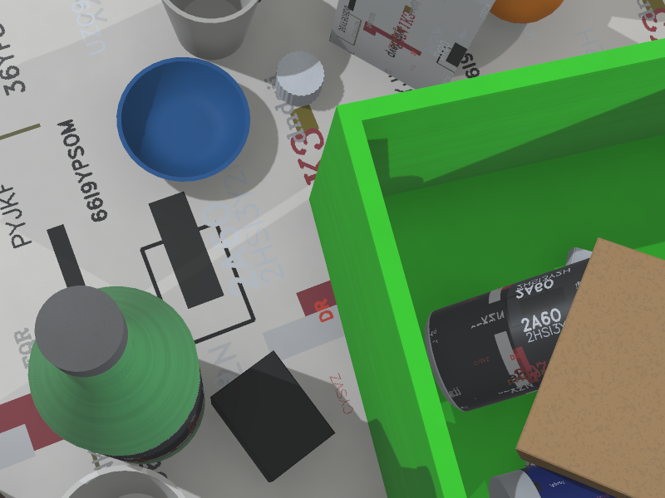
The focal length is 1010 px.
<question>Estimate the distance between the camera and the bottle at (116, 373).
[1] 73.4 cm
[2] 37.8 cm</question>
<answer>[2] 37.8 cm</answer>
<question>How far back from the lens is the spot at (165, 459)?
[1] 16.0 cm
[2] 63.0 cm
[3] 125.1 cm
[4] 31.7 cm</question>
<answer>[2] 63.0 cm</answer>
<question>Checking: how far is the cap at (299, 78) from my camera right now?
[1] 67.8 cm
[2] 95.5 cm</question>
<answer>[1] 67.8 cm</answer>
